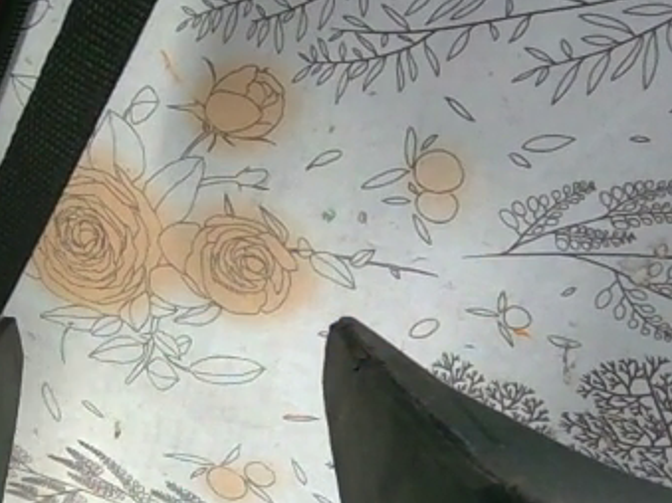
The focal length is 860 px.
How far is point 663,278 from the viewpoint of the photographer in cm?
18.6

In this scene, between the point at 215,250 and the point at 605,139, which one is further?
the point at 215,250

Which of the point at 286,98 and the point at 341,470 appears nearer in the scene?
the point at 341,470

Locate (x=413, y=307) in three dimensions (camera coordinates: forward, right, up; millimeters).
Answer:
(202, 17, -13)

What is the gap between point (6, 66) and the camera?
0.650ft

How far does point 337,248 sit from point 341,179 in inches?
0.66

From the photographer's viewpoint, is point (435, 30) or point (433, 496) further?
point (435, 30)

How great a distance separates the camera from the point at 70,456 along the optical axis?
0.247 metres

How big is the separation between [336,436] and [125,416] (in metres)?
0.113

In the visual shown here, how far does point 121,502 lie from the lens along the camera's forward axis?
9.81 inches

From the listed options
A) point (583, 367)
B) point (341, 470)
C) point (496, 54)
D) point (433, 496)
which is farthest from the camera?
point (583, 367)

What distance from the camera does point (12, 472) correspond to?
0.841 feet

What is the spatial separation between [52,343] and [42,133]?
62 millimetres

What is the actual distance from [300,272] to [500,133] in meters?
0.055

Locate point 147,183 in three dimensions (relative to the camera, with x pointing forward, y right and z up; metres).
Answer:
(0.204, -0.046, 0.017)

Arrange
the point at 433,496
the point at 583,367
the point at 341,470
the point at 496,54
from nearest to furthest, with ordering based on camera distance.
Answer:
1. the point at 433,496
2. the point at 341,470
3. the point at 496,54
4. the point at 583,367

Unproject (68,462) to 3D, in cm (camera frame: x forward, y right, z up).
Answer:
(24.9, -8.0, -6.3)

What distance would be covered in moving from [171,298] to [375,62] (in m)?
0.079

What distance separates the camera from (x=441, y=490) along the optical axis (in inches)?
3.45

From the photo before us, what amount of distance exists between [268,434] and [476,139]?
95mm

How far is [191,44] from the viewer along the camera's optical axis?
0.615ft

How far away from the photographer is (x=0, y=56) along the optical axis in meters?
0.197

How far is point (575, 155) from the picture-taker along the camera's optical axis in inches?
7.08
